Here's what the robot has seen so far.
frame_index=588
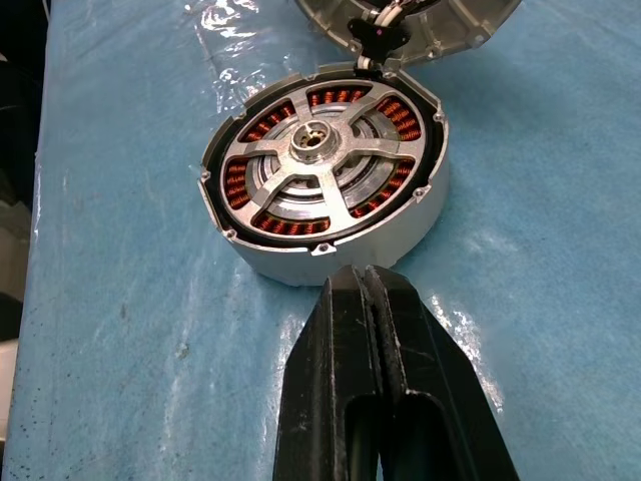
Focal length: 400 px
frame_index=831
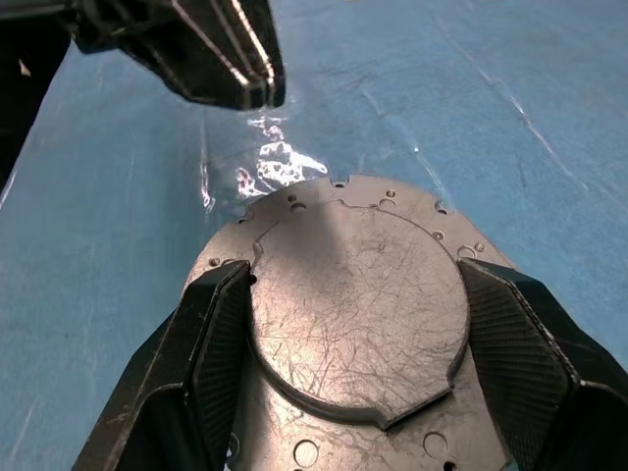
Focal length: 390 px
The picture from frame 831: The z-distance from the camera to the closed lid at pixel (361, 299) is ninety-two millimetres.
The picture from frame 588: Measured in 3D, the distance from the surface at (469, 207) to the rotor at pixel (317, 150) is sixty-two millimetres.
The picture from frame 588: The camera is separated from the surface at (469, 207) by one hundred fifty-two millimetres.
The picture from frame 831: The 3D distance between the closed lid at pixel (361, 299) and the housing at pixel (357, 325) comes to seven millimetres.
